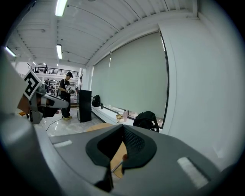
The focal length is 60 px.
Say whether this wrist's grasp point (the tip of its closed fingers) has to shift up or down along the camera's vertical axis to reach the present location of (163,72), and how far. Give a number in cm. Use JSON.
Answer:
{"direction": "up", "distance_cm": 48.4}

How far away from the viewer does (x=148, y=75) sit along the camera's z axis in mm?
1051

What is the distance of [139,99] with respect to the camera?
1.183 m

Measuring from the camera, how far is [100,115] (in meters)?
1.893

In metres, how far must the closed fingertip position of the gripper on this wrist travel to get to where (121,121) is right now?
1.240

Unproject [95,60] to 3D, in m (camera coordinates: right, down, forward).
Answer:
(-1.457, -1.881, 2.479)

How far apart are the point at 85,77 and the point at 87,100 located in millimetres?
2699

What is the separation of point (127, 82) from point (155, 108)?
33.39 inches

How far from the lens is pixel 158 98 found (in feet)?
3.094

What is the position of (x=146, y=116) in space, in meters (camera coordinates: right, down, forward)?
(0.365, 0.302, 0.855)

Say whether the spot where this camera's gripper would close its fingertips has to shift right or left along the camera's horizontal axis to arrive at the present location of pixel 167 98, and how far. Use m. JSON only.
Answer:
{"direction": "right", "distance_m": 0.755}

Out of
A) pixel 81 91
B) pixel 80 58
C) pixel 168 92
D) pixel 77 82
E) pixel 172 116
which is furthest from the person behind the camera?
pixel 77 82

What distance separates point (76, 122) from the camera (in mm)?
1479

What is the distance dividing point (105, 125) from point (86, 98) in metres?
1.177

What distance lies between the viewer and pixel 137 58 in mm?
1168

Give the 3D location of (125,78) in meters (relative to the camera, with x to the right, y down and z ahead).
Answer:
(0.051, -0.464, 1.408)

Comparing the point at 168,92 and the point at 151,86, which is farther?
the point at 151,86

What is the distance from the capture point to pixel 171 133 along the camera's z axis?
1.920 feet

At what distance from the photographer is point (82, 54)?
2150 millimetres

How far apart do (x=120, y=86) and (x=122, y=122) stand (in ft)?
2.993

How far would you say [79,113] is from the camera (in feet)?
4.931

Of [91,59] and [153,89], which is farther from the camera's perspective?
[91,59]

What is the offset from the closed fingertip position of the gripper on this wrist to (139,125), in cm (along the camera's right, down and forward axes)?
(26.3, 42.3, 77.9)

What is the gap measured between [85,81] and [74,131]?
3.149m

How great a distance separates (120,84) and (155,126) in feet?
4.221

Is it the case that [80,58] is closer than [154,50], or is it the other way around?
[154,50]

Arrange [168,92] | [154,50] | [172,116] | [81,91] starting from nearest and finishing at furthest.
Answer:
1. [172,116]
2. [168,92]
3. [154,50]
4. [81,91]
